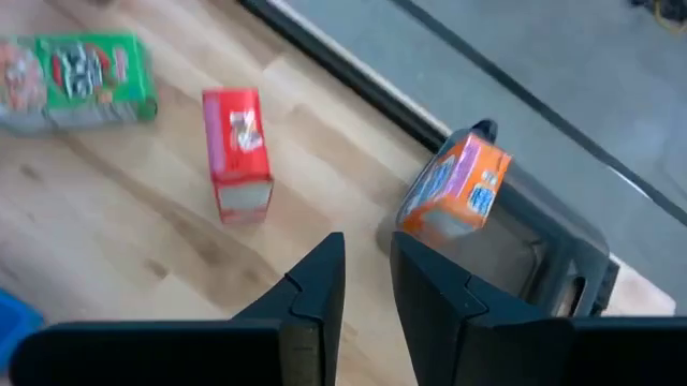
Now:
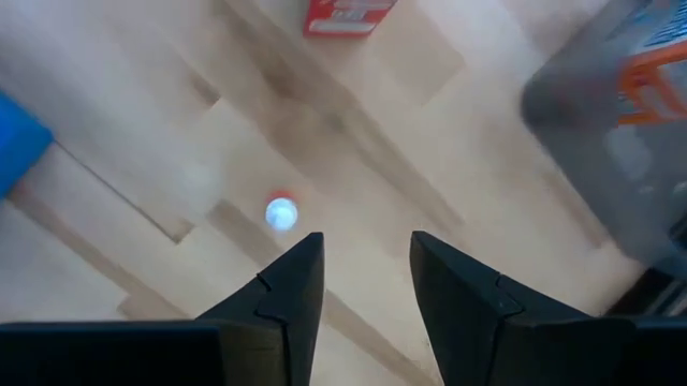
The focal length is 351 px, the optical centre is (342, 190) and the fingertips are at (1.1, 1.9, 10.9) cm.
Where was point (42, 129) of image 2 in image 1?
[37, 316]
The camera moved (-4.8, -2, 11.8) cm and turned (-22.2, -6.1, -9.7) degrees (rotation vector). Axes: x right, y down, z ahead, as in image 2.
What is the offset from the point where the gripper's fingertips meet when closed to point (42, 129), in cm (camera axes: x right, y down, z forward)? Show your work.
In image 1: (37, 316)
Lens distortion: small
Corrected for the turn = (37, 316) rotated by (22.2, 6.1, 9.7) degrees = (101, 128)
Shift in x = 101 - 42 = 59 px
Pixels from centre = 101 - 342 = -241 px
Depth = (focal length × move right - pixels from centre × move ahead) / shift = (351 × (-4.8) - (-241) × 11.8) / 59 = (-1684.8 - (-2843.8)) / 59 = 1159 / 59 = 19.6 cm
Right of the camera ≈ -17.0 cm
Down from the camera ≈ -3.5 cm
From the fingertips = (right, down, depth) - fingertips = (-17.0, -3.5, 19.6) - (1.1, 1.9, 10.9) = (-18.1, -5.4, 8.7) cm
If I closed now, would that point be between the fingertips? no
